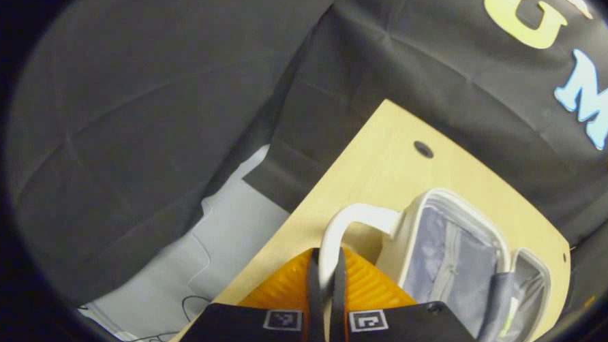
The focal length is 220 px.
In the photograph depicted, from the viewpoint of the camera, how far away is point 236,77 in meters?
0.632

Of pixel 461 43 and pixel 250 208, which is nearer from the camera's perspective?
pixel 461 43

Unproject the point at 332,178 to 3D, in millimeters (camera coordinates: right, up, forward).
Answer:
(52, -17, 398)

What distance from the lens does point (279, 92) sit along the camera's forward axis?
2.986 feet

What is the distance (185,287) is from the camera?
0.882m

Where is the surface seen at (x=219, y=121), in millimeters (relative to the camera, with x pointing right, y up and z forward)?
(-309, 196, 726)

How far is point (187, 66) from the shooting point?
45.1 cm

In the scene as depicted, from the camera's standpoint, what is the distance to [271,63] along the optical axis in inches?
27.81

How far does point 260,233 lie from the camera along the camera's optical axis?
1176 millimetres

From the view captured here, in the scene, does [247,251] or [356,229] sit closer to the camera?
[356,229]

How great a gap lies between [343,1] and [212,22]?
63.0 centimetres

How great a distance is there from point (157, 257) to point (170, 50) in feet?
3.788

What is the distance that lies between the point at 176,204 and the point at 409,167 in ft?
2.908

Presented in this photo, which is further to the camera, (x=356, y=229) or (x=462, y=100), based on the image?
(x=462, y=100)

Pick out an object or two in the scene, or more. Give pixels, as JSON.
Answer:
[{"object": "zipped lining pocket", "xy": [448, 253]}]

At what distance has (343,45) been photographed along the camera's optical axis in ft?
2.612

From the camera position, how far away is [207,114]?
652 mm

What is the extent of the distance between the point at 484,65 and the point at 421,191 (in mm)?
652
